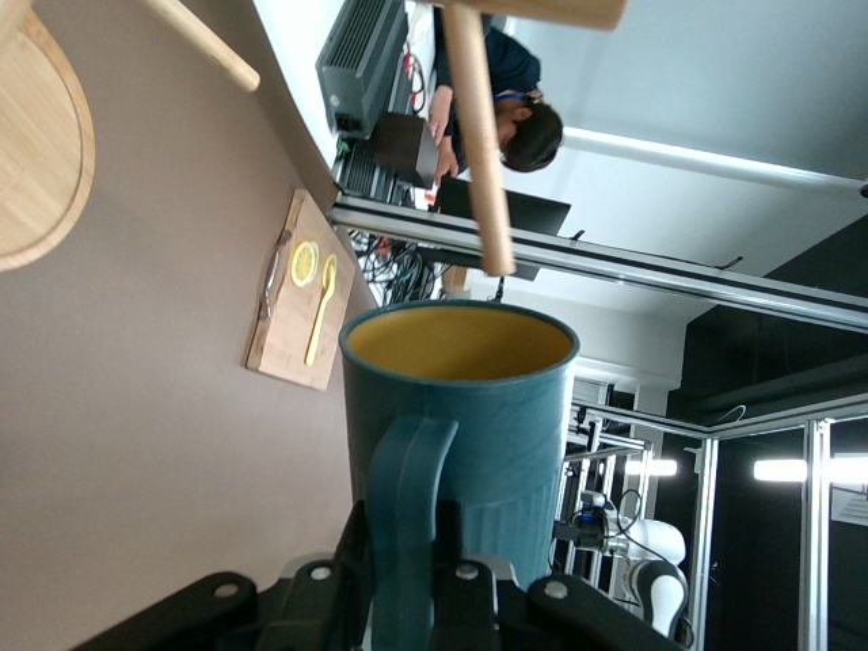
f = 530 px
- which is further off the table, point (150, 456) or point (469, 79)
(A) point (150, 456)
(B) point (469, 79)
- (B)
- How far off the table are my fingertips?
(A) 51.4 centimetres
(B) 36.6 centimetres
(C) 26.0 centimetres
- (C)
